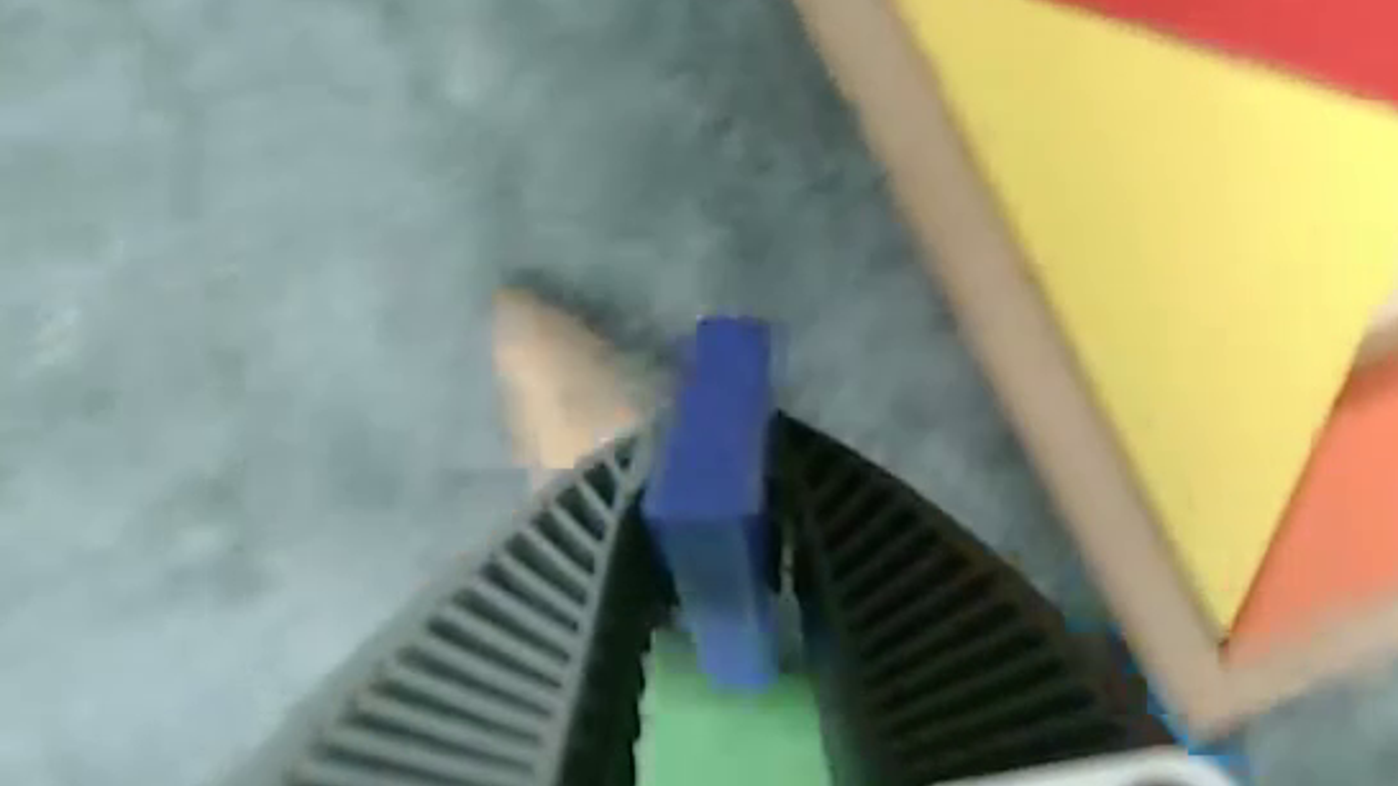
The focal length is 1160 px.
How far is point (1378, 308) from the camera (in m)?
0.137
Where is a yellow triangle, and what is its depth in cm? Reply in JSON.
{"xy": [1209, 208], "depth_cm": 13.3}
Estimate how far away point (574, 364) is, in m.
0.141
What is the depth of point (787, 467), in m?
0.118
